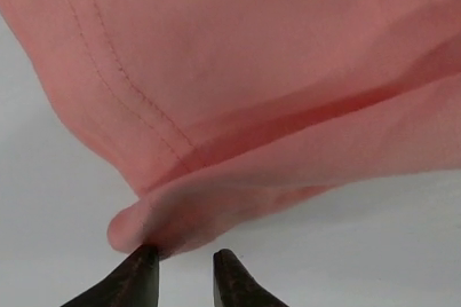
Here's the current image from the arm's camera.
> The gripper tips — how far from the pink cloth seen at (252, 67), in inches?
roughly 2.5in
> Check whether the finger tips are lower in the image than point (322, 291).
no
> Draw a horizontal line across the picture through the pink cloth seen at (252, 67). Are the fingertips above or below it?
below
